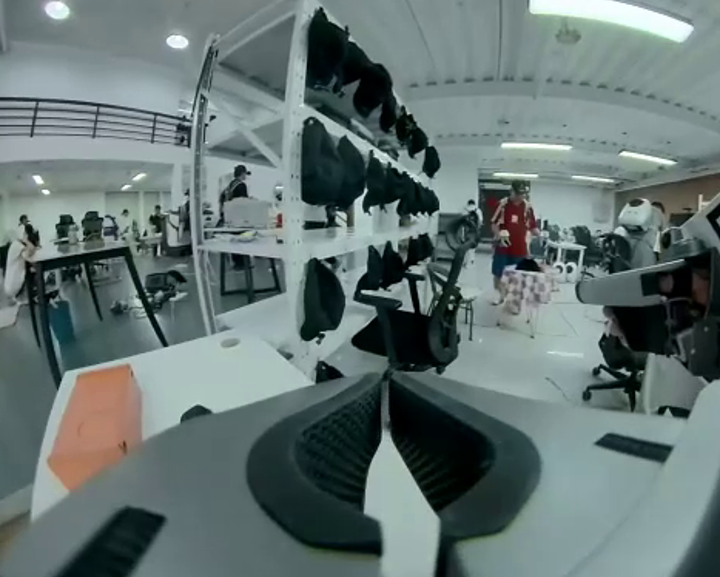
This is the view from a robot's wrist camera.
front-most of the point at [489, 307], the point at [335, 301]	the point at [335, 301]
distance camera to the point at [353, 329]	1.04 meters
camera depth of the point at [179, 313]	1.96 meters
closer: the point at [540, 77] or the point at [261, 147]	the point at [261, 147]
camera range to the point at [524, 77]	1.64 meters
